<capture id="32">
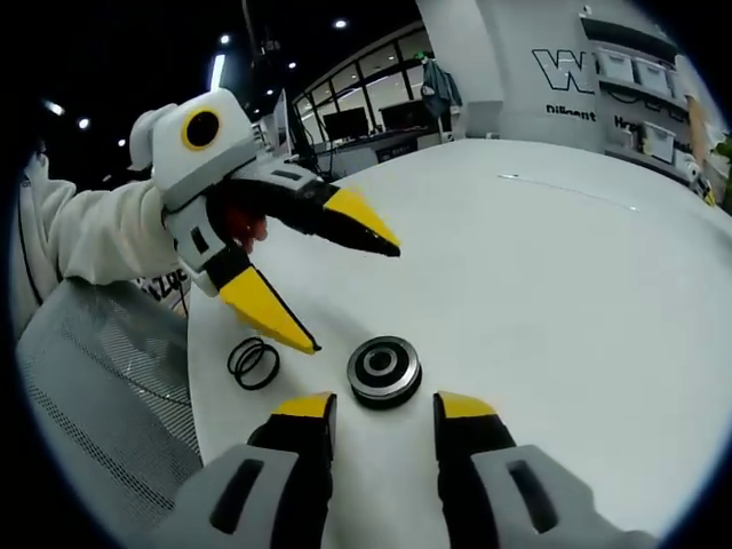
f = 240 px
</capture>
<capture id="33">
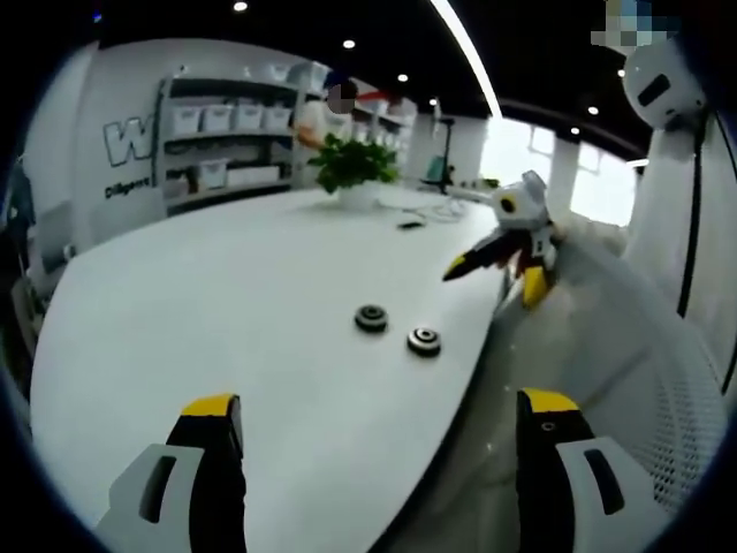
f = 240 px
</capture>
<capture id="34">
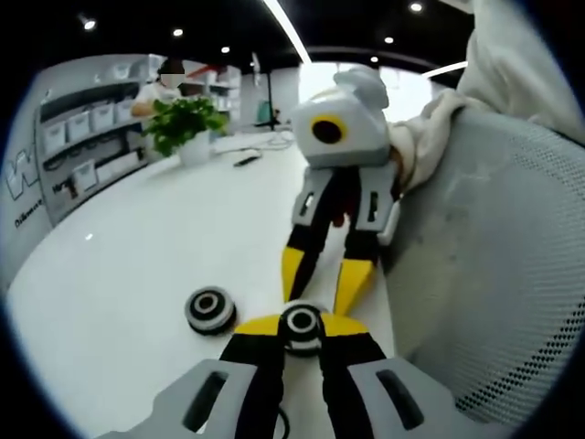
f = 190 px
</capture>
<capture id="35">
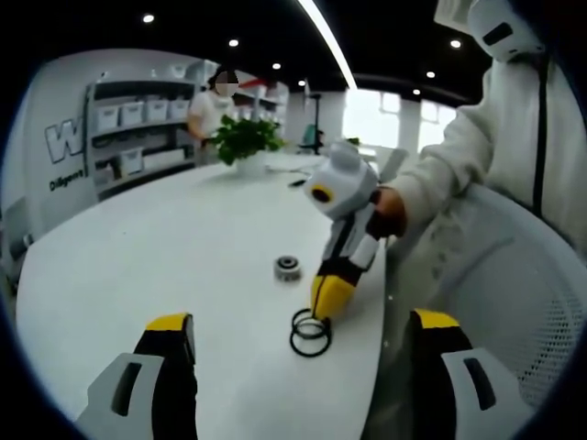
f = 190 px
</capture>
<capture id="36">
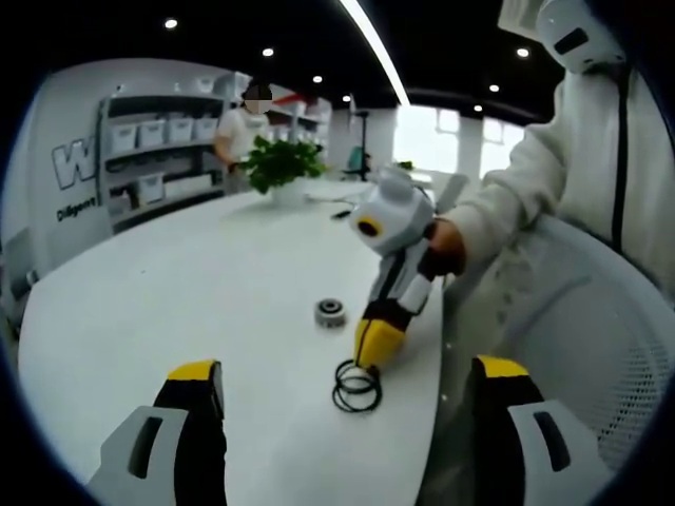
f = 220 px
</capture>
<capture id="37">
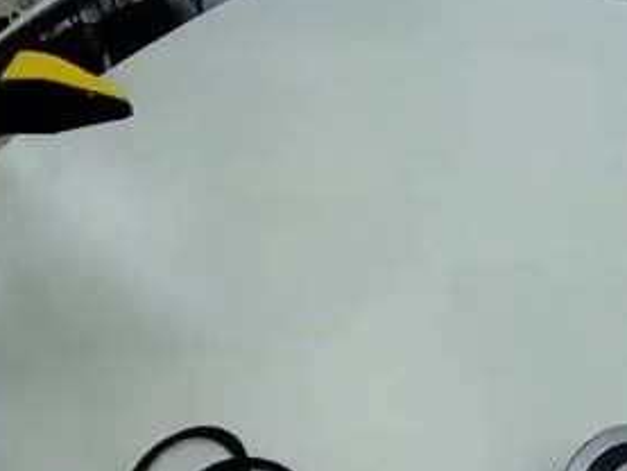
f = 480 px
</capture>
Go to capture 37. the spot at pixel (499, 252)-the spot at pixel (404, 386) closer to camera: The spot at pixel (404, 386).
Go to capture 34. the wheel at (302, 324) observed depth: 4.8 in.
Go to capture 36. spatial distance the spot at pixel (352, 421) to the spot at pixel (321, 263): 12.6 in.
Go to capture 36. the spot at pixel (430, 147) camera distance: 180.0 in.
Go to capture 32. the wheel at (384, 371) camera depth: 4.9 in.
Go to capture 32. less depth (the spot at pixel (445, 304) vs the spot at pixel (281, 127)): The spot at pixel (445, 304).
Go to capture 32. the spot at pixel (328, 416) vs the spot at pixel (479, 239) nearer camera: The spot at pixel (328, 416).
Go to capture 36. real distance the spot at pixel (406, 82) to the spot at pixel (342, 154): 94.5 in.
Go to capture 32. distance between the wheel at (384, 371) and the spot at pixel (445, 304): 3.1 in.
